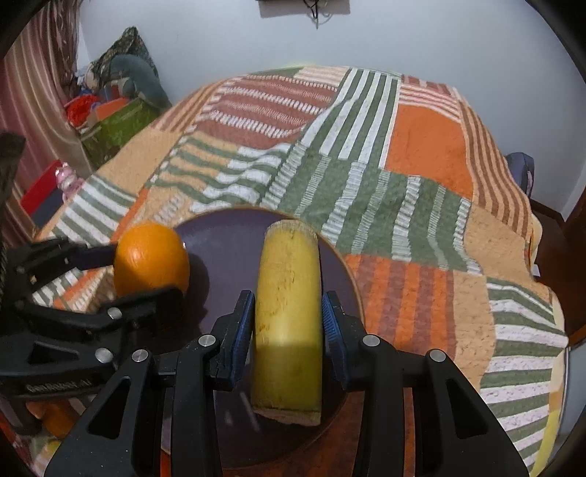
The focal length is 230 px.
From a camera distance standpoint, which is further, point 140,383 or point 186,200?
point 186,200

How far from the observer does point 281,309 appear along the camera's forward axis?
102mm

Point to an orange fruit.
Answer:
(55, 418)

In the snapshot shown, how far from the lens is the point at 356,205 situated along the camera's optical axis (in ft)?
0.673

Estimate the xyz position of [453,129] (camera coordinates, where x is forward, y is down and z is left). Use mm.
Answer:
(240, -172, -254)

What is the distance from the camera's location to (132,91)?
907mm

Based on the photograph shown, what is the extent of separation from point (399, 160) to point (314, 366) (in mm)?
230

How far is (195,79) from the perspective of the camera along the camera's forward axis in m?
0.989

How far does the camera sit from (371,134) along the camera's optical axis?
25.1cm

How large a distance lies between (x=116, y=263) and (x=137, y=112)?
4.778ft

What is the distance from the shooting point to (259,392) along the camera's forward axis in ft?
0.270

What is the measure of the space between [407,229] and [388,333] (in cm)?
11.7

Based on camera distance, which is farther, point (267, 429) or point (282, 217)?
point (282, 217)

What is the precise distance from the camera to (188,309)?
0.149 metres

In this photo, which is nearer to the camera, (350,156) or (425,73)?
(350,156)

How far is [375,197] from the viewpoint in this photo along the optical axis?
207 millimetres

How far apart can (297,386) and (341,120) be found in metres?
0.303

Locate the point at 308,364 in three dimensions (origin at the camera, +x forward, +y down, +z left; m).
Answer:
(0.088, 0.053, -0.010)
